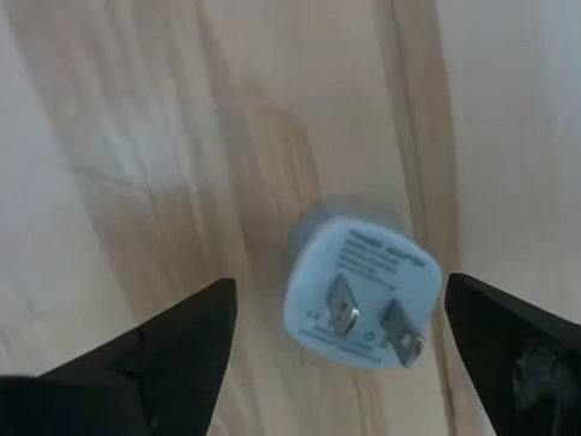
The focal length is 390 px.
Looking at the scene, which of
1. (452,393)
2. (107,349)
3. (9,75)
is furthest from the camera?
(452,393)

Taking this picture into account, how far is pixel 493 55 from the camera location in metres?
0.111

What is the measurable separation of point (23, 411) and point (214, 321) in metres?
0.050

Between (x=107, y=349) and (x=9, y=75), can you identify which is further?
(x=9, y=75)

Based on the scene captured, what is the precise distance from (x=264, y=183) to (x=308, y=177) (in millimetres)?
13

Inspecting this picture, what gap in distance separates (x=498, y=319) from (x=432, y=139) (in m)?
0.057

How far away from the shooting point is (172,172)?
114 millimetres

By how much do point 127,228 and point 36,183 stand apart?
27 millimetres

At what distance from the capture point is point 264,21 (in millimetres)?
107

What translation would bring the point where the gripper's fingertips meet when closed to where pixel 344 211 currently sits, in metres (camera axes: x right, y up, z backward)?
(0.001, 0.022, -0.009)

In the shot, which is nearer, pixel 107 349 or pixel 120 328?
pixel 107 349

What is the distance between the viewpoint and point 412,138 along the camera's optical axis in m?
0.114

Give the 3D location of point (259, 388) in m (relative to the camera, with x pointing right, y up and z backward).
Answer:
(-0.010, -0.056, -0.128)

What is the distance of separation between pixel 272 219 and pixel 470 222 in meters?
0.061

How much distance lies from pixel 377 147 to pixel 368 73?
21mm

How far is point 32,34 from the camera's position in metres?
0.106

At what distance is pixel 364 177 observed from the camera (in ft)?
0.381

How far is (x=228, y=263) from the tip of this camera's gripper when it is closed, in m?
0.036

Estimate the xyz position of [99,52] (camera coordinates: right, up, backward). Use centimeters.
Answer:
(-5.1, 4.4, -10.7)

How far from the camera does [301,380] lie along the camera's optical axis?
0.128 meters

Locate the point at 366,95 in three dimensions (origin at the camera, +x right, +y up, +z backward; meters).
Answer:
(0.022, 0.035, -0.112)

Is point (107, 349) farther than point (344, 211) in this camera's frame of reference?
No

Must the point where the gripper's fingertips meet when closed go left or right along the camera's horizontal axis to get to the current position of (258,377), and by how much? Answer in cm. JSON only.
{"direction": "left", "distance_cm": 2.6}

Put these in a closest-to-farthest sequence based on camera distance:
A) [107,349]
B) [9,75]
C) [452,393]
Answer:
[107,349] < [9,75] < [452,393]

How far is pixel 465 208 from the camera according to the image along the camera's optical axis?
11.9cm

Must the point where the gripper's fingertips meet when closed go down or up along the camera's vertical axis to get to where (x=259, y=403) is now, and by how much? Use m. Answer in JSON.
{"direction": "down", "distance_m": 0.041}

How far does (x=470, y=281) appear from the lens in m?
0.098
